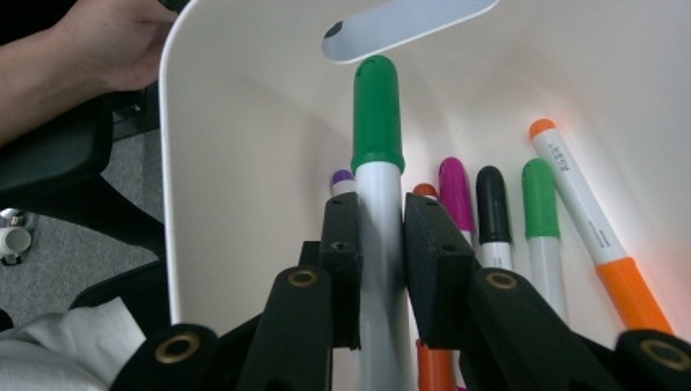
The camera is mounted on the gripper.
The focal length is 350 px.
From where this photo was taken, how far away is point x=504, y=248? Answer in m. 0.186 meters
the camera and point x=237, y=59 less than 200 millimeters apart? yep
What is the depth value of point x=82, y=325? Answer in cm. 35.3 centimeters
